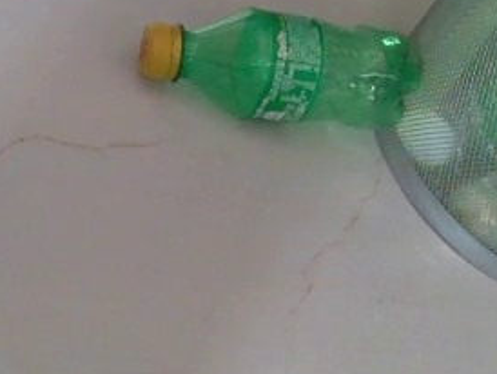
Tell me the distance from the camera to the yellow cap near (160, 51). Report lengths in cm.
37.6 cm.

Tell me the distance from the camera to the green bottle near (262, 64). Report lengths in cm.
37.6 cm.

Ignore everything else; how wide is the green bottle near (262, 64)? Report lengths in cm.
5.8 cm.

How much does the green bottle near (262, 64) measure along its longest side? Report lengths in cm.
16.4 cm.

